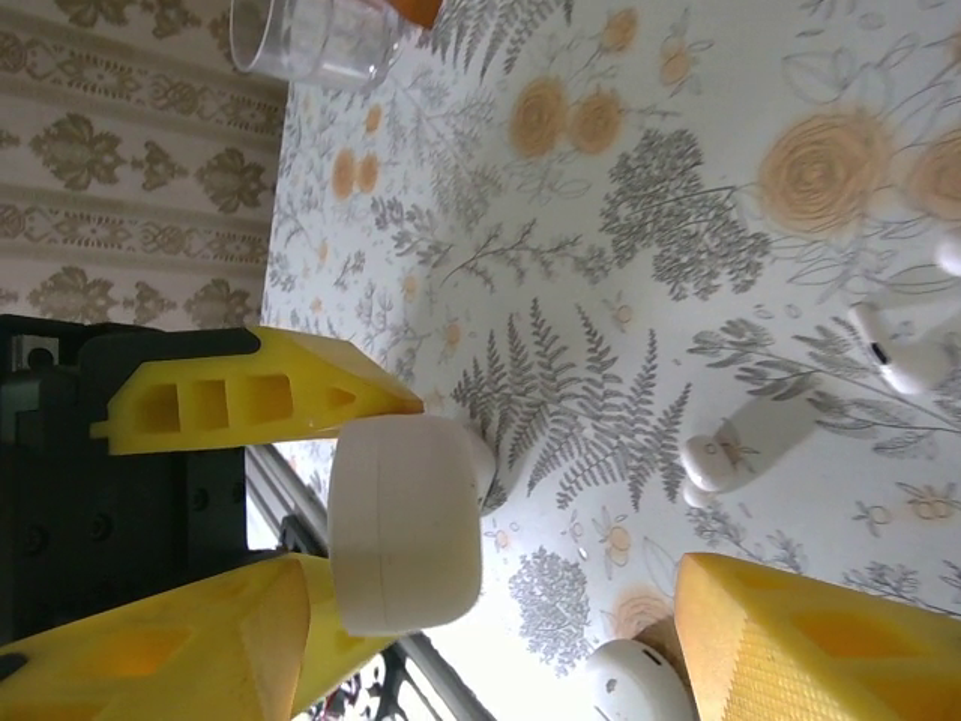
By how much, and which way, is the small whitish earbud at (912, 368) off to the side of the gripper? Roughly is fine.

From here, 5 inches right.

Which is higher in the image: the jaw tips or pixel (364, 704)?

In the image, the jaw tips appear higher than pixel (364, 704).

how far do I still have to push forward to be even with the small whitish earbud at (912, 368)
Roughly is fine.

3 inches from the fingertips.

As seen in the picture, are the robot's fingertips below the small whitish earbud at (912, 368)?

Yes.

